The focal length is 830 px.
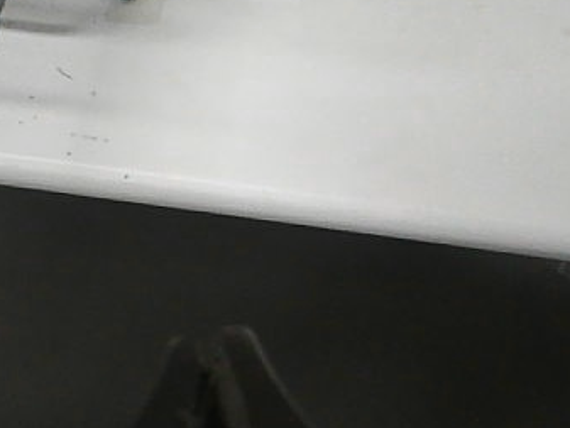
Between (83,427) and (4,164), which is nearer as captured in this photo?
(4,164)

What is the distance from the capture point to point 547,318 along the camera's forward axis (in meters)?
1.134

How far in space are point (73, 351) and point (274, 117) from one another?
30.46 inches

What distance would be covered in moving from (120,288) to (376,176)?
2.568 ft

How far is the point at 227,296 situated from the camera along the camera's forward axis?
1.139 m

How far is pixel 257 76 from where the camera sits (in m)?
0.437

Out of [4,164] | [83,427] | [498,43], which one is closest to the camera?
[4,164]

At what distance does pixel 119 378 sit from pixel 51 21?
28.97 inches

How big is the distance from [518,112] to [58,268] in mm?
846

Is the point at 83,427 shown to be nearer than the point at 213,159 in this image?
No

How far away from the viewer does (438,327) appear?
1125mm

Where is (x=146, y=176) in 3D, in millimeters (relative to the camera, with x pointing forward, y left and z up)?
(407, 69, 18)

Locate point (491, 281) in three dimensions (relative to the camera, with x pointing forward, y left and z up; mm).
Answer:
(1154, -273, -89)

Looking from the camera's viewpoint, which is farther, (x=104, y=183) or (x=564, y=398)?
(x=564, y=398)

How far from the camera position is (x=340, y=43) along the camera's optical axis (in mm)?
449

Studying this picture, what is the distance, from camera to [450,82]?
0.442 meters

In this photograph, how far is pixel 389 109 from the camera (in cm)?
43.3

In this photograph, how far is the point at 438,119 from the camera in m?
0.432

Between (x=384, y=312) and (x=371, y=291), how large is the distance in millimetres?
32

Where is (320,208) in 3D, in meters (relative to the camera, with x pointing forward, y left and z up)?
(0.406, -0.017, 0.003)

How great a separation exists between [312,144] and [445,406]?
0.743 meters

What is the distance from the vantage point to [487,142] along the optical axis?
1.401ft

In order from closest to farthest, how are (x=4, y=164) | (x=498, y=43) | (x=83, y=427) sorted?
(x=4, y=164), (x=498, y=43), (x=83, y=427)
